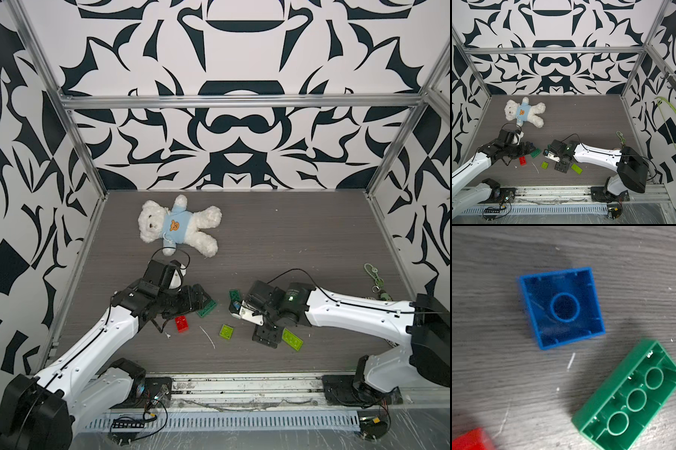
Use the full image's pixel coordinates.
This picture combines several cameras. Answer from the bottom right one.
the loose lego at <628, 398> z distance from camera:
15.6 cm.
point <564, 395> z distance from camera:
16.4 cm.
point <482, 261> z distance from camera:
15.2 cm.
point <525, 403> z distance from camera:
16.0 cm.
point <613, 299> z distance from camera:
16.7 cm.
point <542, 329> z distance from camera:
14.1 cm.
